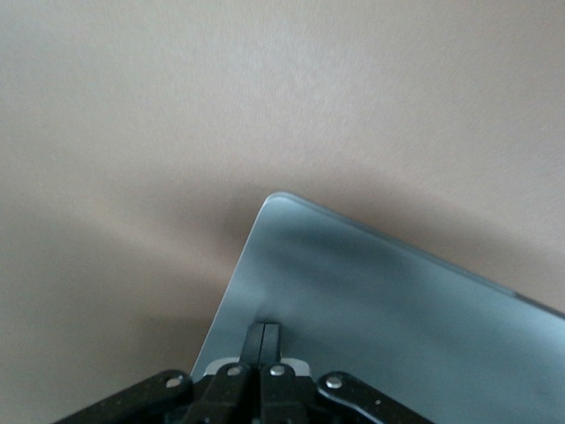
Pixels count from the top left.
> camera to the surface at <325, 191> distance pls
Its depth is about 0.164 m.
> i need the depth for the lid near <380, 300>
Somewhere near 0.166 m.
> dist the surface at <358, 236> to the lid near <380, 300>?
Just about 0.034 m.
